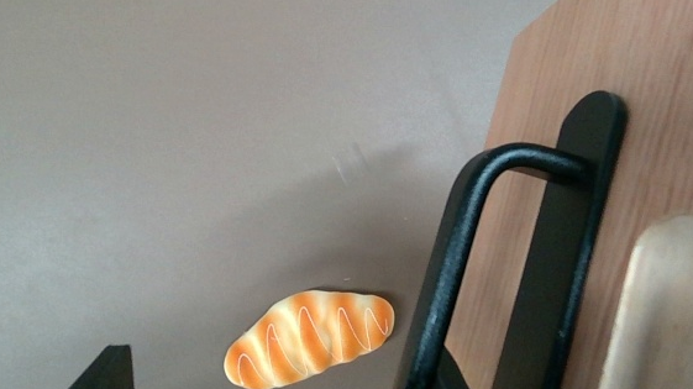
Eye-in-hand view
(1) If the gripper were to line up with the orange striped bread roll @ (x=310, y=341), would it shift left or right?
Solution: Right.
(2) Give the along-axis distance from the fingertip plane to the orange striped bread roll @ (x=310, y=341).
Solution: Roughly 180 mm.
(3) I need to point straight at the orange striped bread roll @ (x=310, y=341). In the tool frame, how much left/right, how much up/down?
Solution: 16 mm to the right; 103 mm down.
